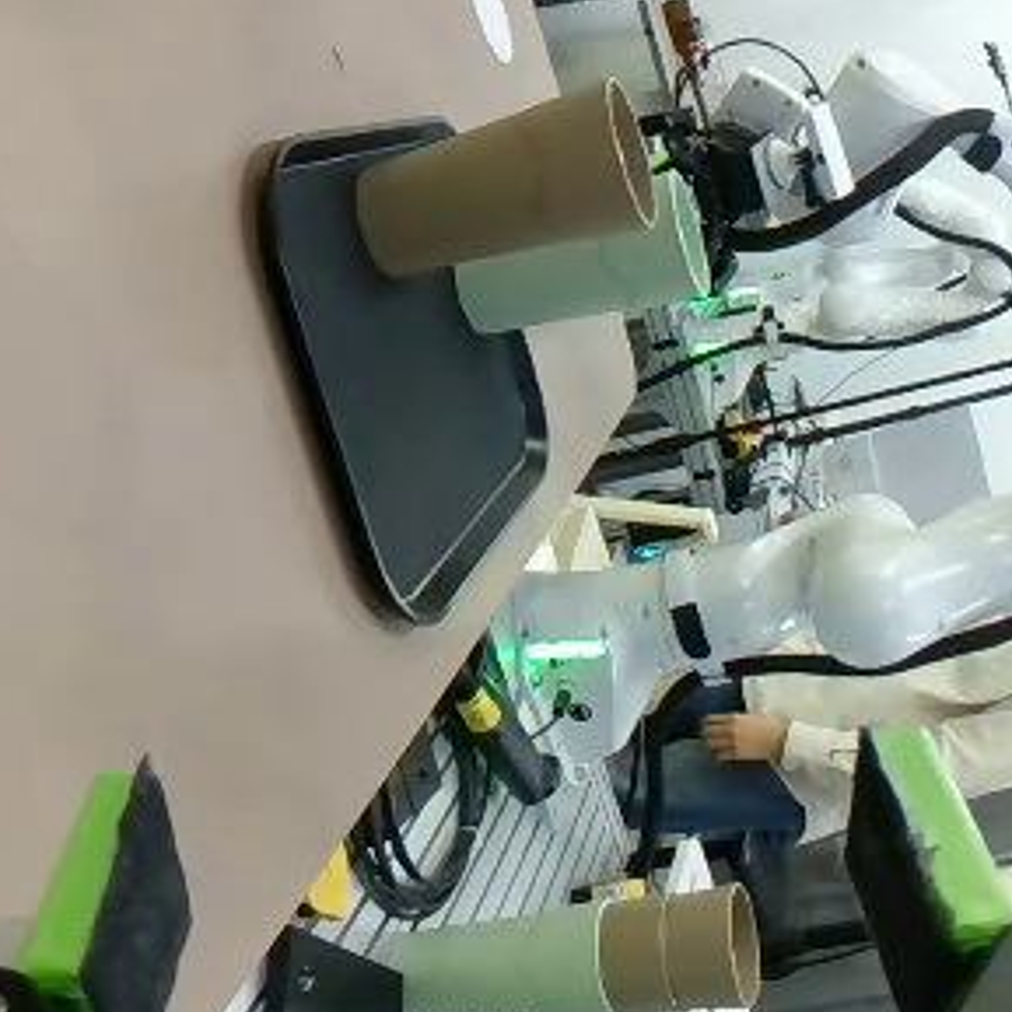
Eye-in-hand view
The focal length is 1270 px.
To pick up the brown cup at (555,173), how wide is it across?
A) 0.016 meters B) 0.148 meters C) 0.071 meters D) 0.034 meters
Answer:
C)
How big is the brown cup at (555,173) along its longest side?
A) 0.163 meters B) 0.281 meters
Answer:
A)
